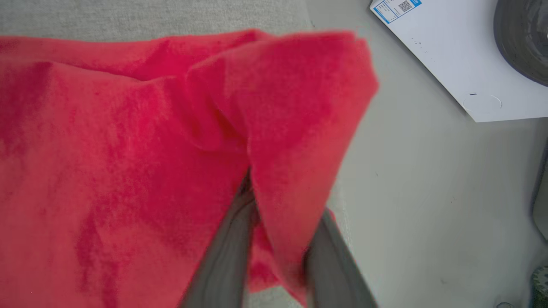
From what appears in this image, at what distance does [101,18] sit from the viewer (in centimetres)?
11.6

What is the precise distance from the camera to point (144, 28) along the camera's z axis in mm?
125

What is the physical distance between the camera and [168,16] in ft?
0.429

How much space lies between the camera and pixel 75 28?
11.1cm

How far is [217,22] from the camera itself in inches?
5.65

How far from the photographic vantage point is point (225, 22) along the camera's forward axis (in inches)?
5.75

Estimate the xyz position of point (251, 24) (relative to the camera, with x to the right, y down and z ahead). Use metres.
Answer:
(-0.016, -0.092, 0.153)

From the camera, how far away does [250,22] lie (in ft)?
0.504

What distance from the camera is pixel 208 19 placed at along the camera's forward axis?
14.1 cm

